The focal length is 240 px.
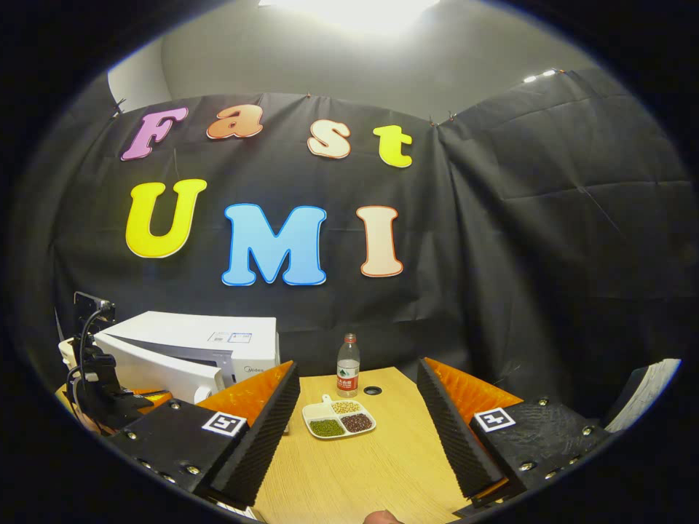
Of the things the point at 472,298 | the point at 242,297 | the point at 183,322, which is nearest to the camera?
the point at 183,322

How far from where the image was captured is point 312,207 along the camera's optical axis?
790 mm

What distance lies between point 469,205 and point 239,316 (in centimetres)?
100.9

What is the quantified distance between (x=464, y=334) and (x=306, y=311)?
67.6 centimetres

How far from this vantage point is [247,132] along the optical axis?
0.74 m

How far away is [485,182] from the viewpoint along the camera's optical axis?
0.81 metres

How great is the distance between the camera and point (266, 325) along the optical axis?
1.804ft

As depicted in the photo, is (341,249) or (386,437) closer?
(386,437)

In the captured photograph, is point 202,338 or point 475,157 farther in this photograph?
point 475,157

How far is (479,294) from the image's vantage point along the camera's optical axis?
0.80m

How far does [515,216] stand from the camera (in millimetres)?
698

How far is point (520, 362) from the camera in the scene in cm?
62.4

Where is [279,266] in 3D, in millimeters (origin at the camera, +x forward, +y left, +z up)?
(725, 226, -17)

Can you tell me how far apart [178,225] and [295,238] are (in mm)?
411

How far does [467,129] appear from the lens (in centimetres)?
86.9

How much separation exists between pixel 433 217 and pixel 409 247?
0.656 feet

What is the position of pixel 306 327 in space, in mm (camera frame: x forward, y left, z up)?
(726, 143, -244)

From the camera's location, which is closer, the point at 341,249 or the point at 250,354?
the point at 250,354

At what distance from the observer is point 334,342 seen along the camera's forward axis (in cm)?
74.7

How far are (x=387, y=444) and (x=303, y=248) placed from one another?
67.4cm

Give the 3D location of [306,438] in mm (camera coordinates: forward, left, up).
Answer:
(342, 90, -407)

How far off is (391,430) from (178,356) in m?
0.46

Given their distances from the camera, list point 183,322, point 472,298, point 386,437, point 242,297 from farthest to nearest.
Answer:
point 472,298, point 242,297, point 183,322, point 386,437
